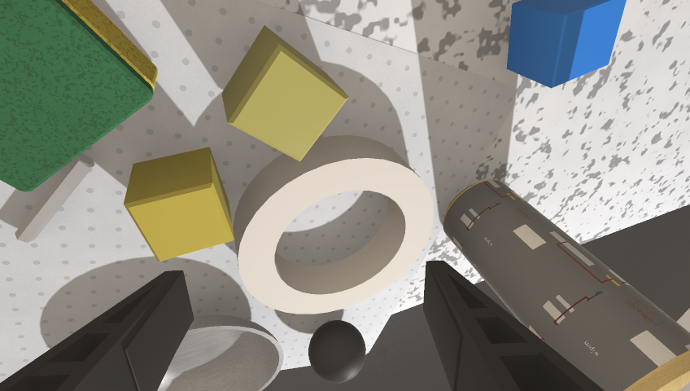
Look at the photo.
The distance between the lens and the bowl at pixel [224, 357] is 0.245 m.
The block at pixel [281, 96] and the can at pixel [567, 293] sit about 0.158 m from each other.
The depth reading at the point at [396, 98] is 0.176 m.
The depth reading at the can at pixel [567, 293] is 0.165 m.
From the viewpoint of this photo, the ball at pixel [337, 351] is 0.239 m away.
